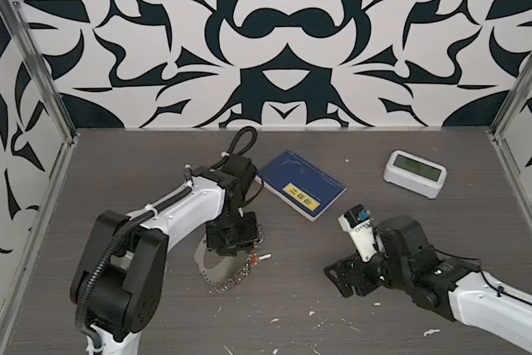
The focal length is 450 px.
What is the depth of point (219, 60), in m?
1.11
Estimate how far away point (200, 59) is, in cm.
110.8
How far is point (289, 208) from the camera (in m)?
1.07
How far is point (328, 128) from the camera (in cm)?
125.8
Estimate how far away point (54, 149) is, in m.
1.25
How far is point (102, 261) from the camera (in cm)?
46.8
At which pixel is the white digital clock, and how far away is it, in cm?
(426, 178), 107.0 cm
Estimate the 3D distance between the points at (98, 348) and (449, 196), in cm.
85.5
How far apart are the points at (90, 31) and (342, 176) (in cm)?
68.2
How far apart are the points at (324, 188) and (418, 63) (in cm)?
38.9
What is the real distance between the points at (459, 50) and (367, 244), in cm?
59.9
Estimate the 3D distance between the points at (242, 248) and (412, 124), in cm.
66.2
